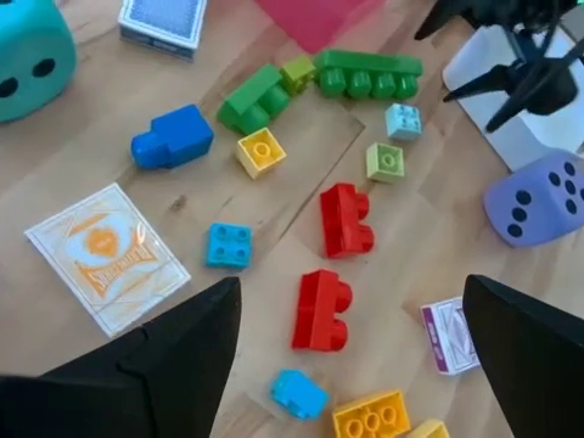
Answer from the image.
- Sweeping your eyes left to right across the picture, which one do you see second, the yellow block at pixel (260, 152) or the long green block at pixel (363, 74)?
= the long green block
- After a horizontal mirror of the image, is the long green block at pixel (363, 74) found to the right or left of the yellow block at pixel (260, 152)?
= left
